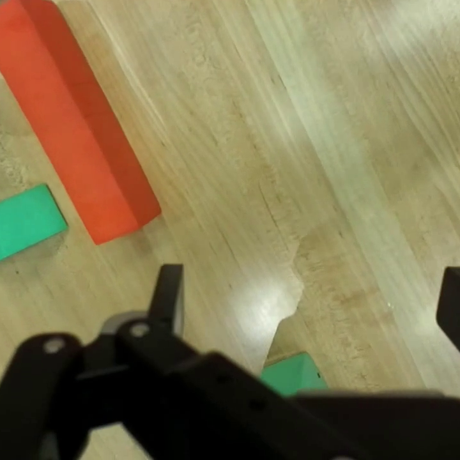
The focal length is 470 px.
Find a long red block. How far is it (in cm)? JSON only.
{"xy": [25, 32], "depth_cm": 26.5}
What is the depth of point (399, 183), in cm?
27.5
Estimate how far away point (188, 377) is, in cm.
8.9
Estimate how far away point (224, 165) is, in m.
0.301
